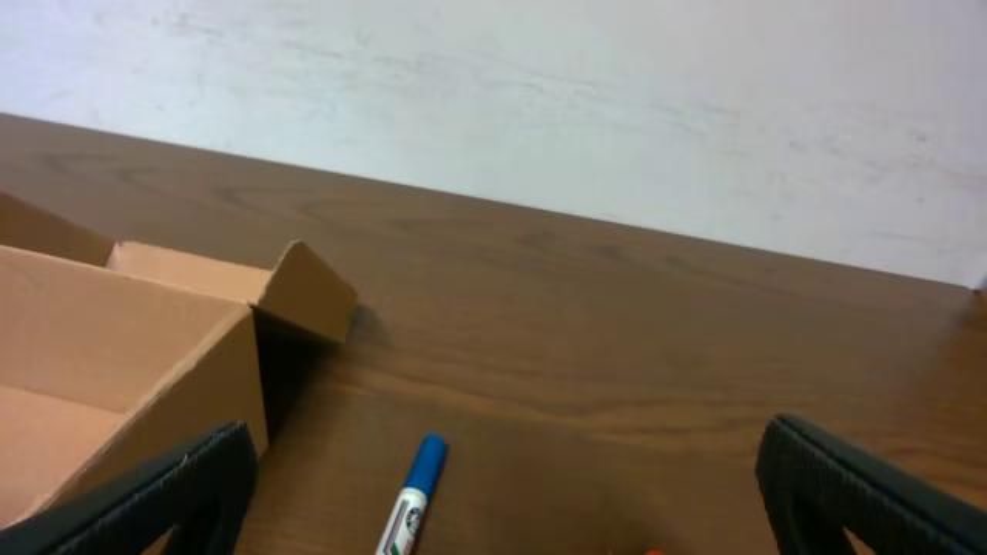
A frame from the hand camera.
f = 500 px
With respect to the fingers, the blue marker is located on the left.
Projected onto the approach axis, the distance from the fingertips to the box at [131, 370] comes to 145 millimeters.
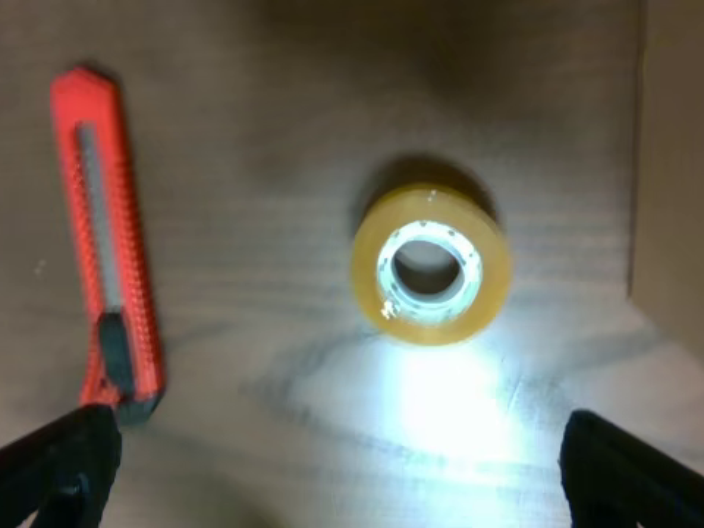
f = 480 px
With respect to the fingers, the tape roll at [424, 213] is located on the right.
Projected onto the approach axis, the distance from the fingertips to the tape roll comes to 79 millimeters.
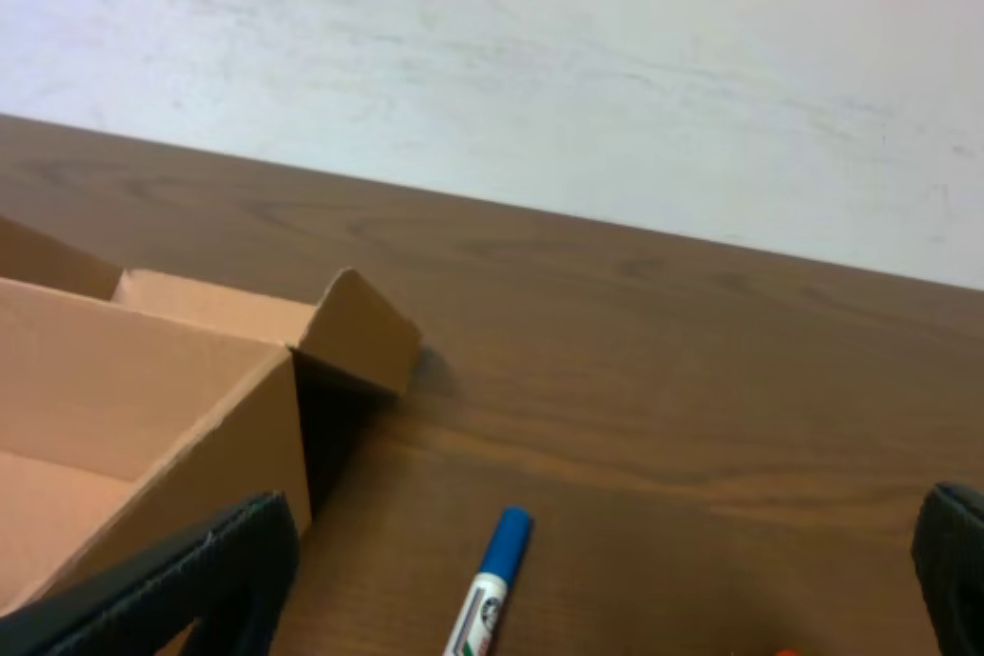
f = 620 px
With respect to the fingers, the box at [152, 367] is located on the left.
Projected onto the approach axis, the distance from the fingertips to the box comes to 139 millimeters.
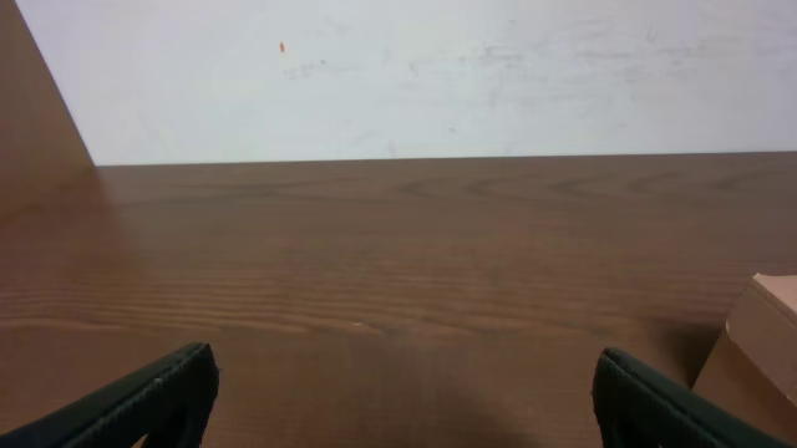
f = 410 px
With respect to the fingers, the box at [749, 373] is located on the right.
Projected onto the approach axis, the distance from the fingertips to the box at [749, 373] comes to 91 millimeters.
